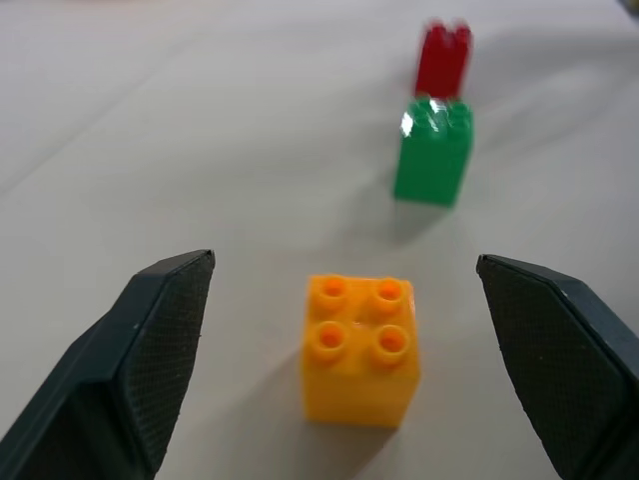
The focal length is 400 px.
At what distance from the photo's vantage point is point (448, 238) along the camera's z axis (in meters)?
0.184

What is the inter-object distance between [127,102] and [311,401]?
285 millimetres

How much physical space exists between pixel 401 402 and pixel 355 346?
22 mm

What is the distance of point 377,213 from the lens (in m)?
0.199

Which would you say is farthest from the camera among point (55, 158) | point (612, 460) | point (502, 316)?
point (55, 158)

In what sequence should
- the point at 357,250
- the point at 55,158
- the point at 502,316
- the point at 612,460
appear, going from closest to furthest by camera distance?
the point at 612,460 → the point at 502,316 → the point at 357,250 → the point at 55,158

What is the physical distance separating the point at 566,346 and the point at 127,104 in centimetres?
32.6

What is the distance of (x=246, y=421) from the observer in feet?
0.408

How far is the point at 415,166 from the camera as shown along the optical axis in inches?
7.56

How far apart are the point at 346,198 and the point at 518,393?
0.140m

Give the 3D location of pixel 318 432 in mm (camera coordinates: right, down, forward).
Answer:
(-1, 61, 124)

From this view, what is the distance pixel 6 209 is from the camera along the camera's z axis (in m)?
0.217

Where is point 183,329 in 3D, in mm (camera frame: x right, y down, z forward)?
(-27, 18, 79)

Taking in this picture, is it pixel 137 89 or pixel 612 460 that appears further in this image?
pixel 137 89

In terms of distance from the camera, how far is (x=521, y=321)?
82mm

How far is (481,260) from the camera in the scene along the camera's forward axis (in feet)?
0.348

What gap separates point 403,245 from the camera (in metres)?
0.183

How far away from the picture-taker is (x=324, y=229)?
19.2cm

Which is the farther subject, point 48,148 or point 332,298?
point 48,148

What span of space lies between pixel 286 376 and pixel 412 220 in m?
0.100

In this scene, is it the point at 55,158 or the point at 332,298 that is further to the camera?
the point at 55,158

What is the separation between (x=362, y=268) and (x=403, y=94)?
168 mm

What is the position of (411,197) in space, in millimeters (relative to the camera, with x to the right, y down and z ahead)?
(48, -23, 204)
